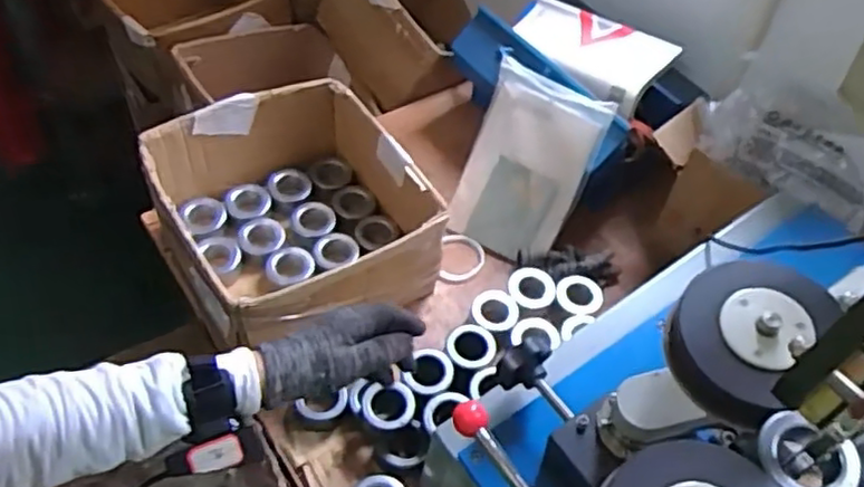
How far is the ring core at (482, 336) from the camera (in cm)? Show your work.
Opposite edges: (445, 346), (496, 346)
True size ~ 7.0 cm
Apparent size = 496 - 445 = 51 px
Focal length ~ 730 px
Depth = focal length * true size / apparent size = 730 * 7.0 / 51 = 100.2 cm
